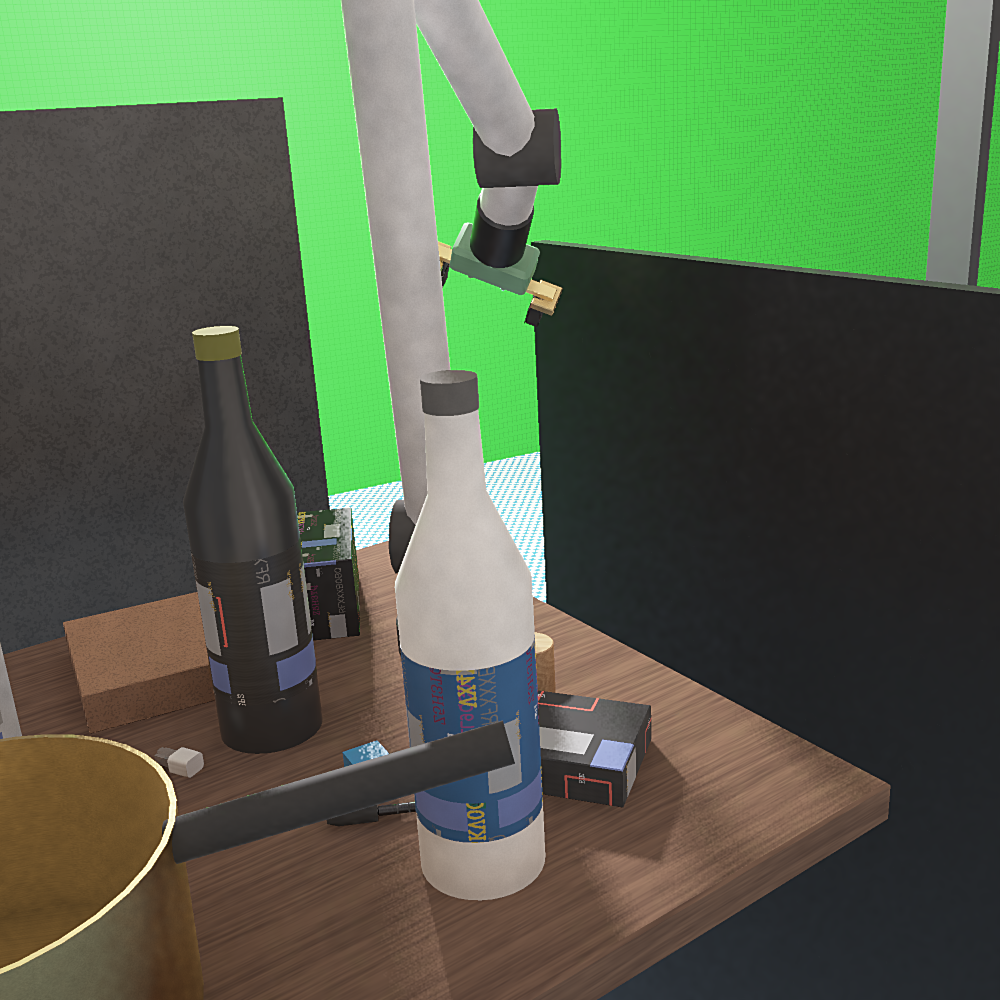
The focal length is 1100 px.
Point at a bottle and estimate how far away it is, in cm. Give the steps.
Pixel: (248, 566)
Edge pixels: (214, 327), (274, 751)
Size in the image = √((274 - 214)² + (751 - 327)²) = 428 px
Actual size ≈ 30.5 cm
Distance from the camera = focal length · actual size / size in the image = 1100 · 30.5 / 428 = 78.4 cm
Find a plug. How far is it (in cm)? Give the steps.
Pixel: (180, 760)
Edge pixels: (156, 755), (202, 766)
Size in the image = √((202 - 156)² + (766 - 755)²) = 47 px
Actual size ≈ 3.5 cm
Distance from the camera = focal length · actual size / size in the image = 1100 · 3.5 / 47 = 81.9 cm
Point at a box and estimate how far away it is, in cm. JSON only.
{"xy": [140, 661], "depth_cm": 87.1}
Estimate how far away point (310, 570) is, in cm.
93.9
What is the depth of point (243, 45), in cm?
333.6
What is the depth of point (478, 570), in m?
0.577
